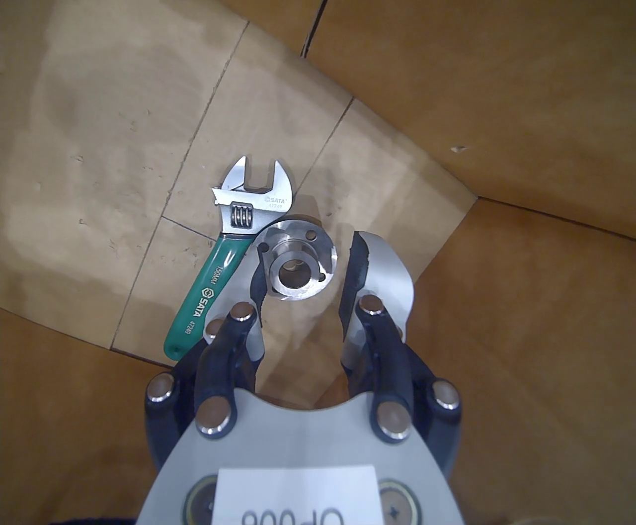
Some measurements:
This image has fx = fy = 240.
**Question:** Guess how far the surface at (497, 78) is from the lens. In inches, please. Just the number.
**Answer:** 2.3

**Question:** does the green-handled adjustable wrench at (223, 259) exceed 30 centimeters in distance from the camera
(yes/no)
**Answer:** no

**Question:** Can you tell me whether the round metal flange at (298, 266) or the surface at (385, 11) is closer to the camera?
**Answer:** surface at (385, 11)

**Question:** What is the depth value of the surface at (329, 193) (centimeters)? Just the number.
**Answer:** 14.2

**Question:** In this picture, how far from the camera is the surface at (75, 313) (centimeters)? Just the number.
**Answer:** 14.6

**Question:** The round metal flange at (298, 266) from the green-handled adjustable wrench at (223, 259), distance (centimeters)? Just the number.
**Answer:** 4.4

